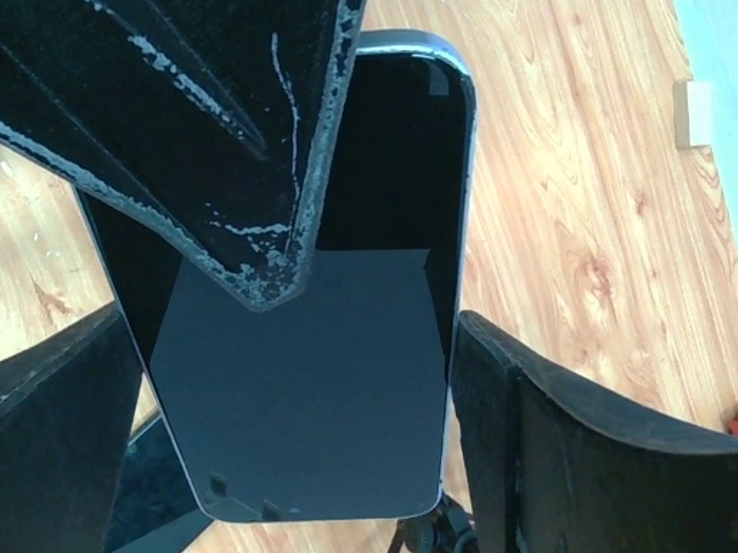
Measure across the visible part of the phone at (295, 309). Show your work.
Real span ≈ 7.2 cm
Endpoints: (144, 367), (462, 247)
Span in the image = √((462 - 144)² + (367 - 247)²) = 340 px
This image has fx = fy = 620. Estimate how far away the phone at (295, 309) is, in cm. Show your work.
Depth = focal length · real span / span in the image = 620 · 7.2 / 340 = 13.1 cm
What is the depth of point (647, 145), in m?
0.477
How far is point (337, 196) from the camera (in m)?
0.108
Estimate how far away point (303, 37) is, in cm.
8.0
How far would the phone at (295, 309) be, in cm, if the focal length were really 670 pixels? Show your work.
Depth = focal length · real span / span in the image = 670 · 7.2 / 340 = 14.2 cm
